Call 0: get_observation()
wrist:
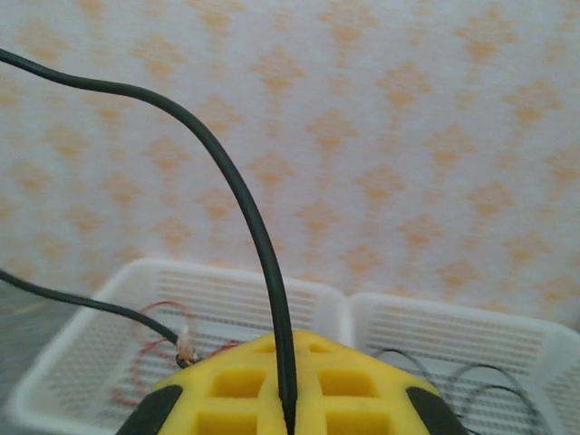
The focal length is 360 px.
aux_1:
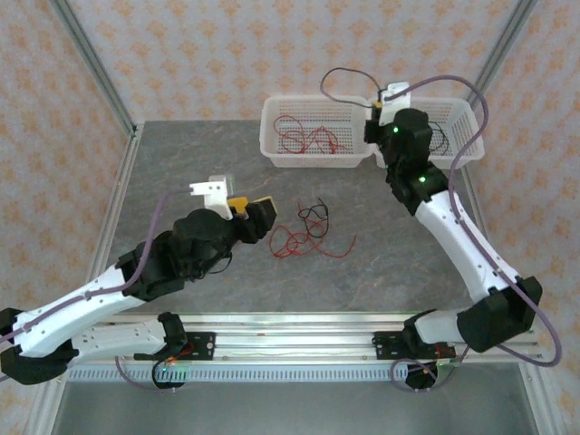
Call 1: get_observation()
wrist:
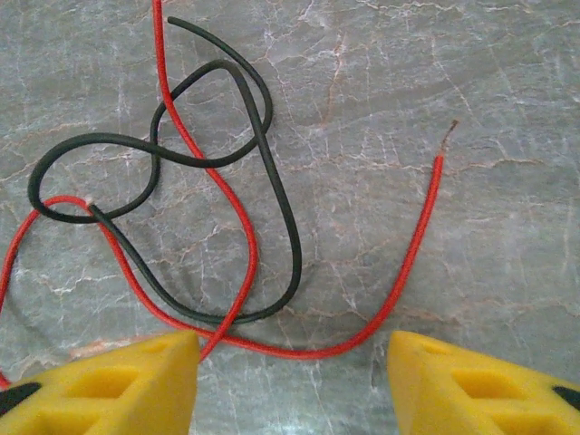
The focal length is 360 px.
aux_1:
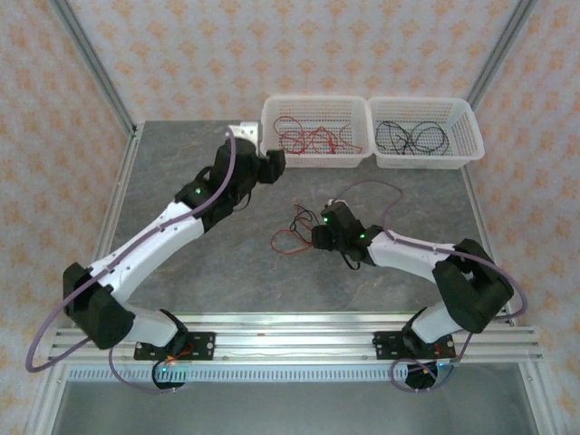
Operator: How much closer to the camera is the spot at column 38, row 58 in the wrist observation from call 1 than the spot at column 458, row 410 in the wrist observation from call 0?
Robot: 305 millimeters
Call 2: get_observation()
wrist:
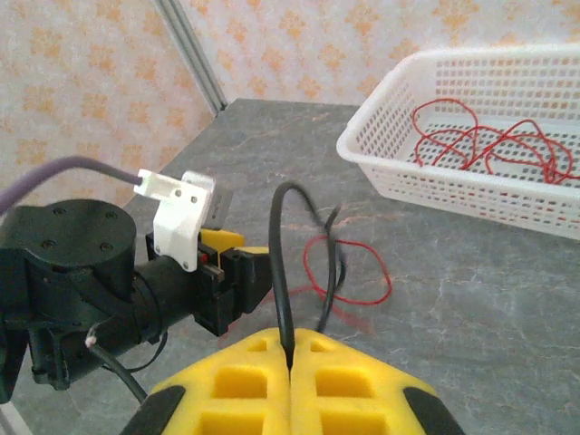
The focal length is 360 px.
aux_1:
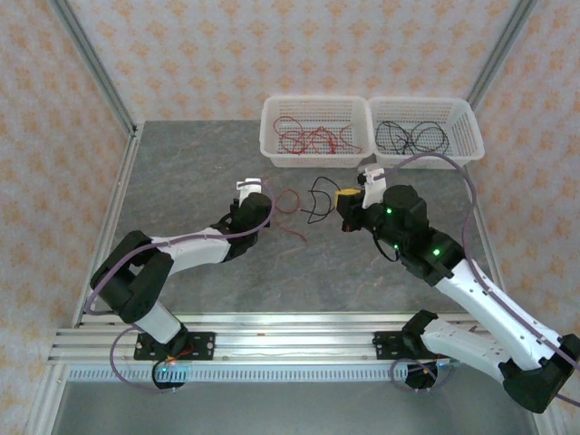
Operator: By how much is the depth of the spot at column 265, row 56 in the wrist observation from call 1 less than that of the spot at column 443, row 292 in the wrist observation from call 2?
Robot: 232 millimeters
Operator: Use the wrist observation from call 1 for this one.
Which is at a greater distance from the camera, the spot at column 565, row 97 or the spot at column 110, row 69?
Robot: the spot at column 110, row 69
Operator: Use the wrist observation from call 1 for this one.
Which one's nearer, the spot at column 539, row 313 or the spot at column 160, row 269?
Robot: the spot at column 539, row 313
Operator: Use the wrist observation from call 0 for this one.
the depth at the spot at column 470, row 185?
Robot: 446 millimeters
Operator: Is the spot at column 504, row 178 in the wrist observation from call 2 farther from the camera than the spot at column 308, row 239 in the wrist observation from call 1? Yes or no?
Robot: yes
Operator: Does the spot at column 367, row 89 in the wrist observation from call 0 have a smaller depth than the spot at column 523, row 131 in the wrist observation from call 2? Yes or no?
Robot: yes
